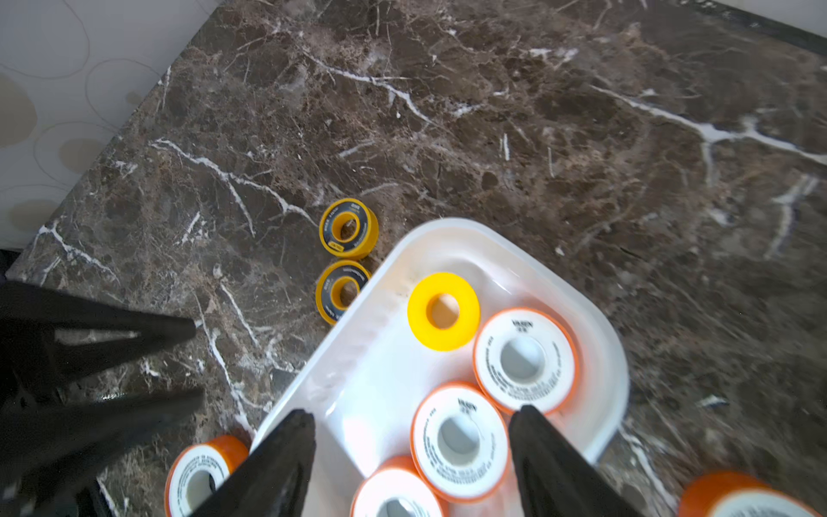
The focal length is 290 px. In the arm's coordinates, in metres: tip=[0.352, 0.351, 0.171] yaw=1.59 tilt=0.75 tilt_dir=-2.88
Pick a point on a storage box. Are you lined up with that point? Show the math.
Storage box: pixel (367, 385)
Going straight down, the gripper lands at: (453, 373)
Error right in the picture ≈ -0.077 m
Error up in the picture ≈ -0.013 m
Picture right, in the arm's axes = (cos(yaw), sin(yaw)) = (cos(1.59), sin(1.59)) = (-0.019, 1.000)
Picture up, in the arm's axes = (-sin(yaw), cos(yaw)) = (-1.000, -0.019)
Move = error right × picture right + error up × picture up = -0.077 × (-0.019, 1.000) + (-0.013) × (-1.000, -0.019) = (0.014, -0.077) m
Target = tip + move = (0.352, 0.351) + (0.014, -0.077) = (0.366, 0.274) m
Length of the move = √(0.014² + (-0.077)²) = 0.078 m
Lined up (within 0.02 m)? 0.078 ≥ 0.02, so no
